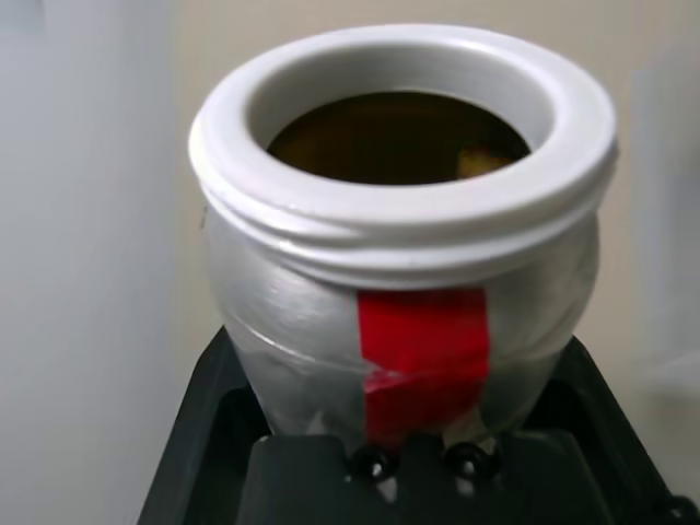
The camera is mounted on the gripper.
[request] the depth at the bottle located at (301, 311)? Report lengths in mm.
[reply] approximately 58 mm
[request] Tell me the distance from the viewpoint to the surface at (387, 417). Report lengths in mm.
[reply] approximately 62 mm
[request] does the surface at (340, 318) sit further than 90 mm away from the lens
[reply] no
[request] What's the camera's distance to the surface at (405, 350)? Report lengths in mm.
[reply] approximately 57 mm
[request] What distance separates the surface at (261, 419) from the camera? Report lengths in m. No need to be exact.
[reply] approximately 0.08 m
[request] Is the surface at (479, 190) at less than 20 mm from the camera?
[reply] no
